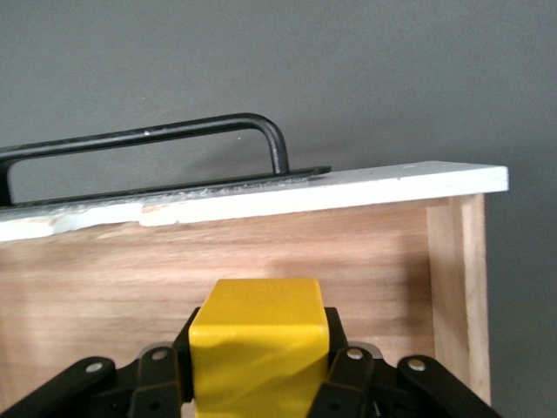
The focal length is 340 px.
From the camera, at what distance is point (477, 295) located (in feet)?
0.474

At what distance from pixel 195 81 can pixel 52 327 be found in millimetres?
229

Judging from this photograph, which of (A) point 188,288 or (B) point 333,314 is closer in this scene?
(B) point 333,314

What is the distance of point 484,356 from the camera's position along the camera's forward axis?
15.1 cm

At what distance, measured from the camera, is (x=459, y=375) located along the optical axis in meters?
0.166

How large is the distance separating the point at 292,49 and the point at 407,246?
0.190 meters

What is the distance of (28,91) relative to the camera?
1.023 ft

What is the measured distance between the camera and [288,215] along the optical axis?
21.4cm

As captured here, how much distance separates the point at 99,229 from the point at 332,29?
9.41 inches

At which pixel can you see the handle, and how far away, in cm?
[147, 134], 16.3 cm

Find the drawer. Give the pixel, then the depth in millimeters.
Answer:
(348,253), 213 millimeters

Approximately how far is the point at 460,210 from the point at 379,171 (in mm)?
45

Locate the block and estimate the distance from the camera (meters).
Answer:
[258, 344], 0.114 meters

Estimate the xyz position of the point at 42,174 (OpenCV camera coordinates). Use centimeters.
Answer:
(-23.4, -3.5, 32.7)

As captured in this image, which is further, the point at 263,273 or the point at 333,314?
the point at 263,273

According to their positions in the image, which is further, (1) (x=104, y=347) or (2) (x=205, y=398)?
(1) (x=104, y=347)

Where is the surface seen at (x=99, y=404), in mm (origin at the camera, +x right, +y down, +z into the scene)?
(-56, 59, 102)

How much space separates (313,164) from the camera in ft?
0.994

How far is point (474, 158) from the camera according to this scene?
0.290 m

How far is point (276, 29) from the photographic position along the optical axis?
0.283 meters
